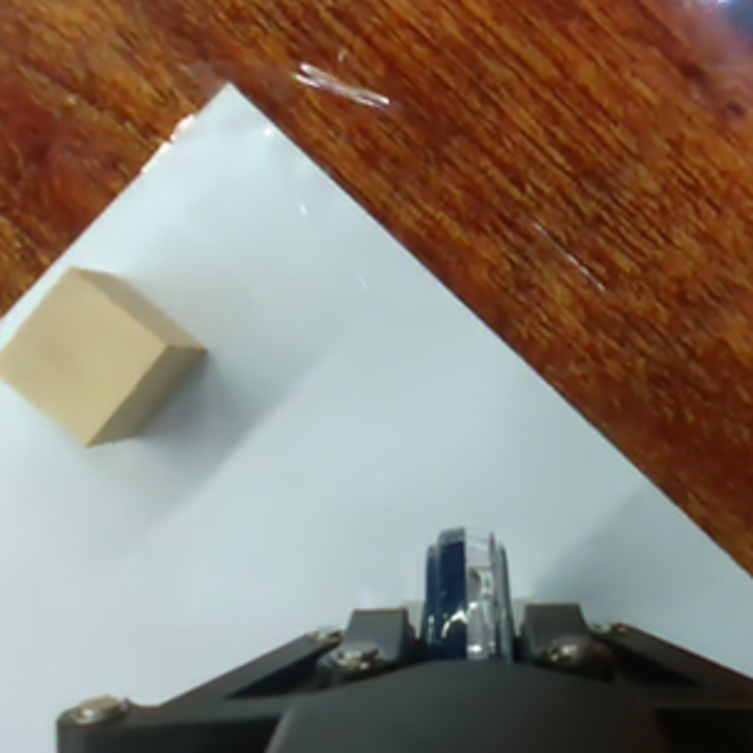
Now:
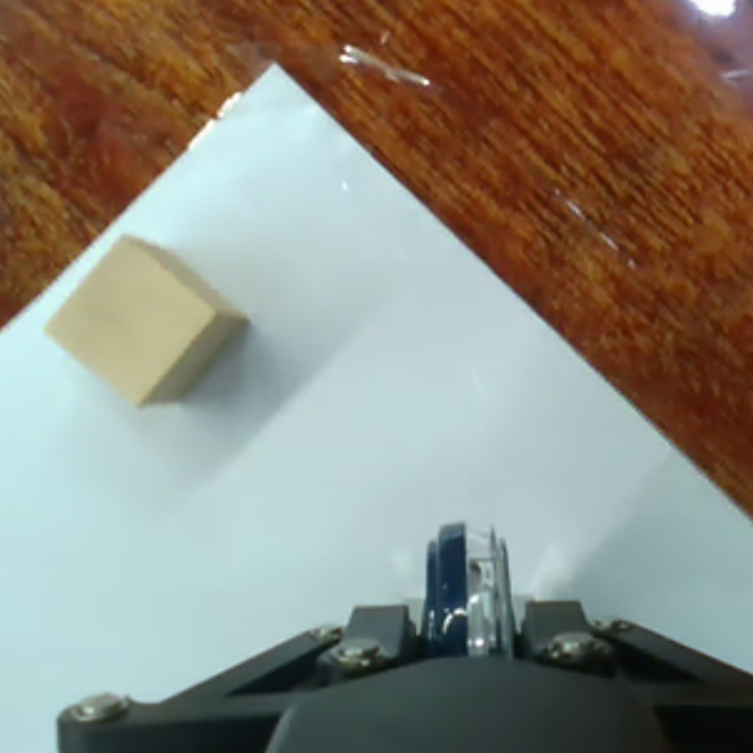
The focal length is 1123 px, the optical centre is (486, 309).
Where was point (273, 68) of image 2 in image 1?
[227, 88]
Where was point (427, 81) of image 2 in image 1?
[386, 99]
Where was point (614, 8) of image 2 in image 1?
[578, 21]
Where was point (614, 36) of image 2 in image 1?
[579, 50]
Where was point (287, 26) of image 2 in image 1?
[242, 43]
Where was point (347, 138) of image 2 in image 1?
[305, 159]
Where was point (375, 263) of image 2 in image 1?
[335, 289]
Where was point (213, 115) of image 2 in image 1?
[166, 138]
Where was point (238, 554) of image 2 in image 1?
[197, 592]
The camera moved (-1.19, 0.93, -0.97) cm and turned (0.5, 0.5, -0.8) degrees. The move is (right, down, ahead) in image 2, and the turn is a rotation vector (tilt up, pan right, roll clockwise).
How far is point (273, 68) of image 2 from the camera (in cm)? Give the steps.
In image 1: (227, 88)
Lens distortion: small
Corrected for the turn = (227, 88) rotated by (-0.5, -0.5, 0.8) degrees = (220, 94)
Parallax in x = 220 - 273 = -53 px
Pixels from centre = 220 - 486 = -266 px
Depth = (focal length · move right - pixels from centre · move ahead) / parallax = (1123 · (-1.19) - (-266) · (-0.97)) / (-53) = (-1336.37 - 258.02) / (-53) = -1594.39 / (-53) = 30.1 cm
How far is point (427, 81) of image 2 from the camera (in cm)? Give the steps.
In image 1: (386, 99)
Lens distortion: small
Corrected for the turn = (386, 99) rotated by (-0.5, -0.5, 0.8) degrees = (379, 108)
Parallax in x = 379 - 427 = -48 px
Pixels from centre = 379 - 486 = -107 px
Depth = (focal length · move right - pixels from centre · move ahead) / parallax = (1123 · (-1.19) - (-107) · (-0.97)) / (-48) = (-1336.37 - 103.79) / (-48) = -1440.16 / (-48) = 30.0 cm
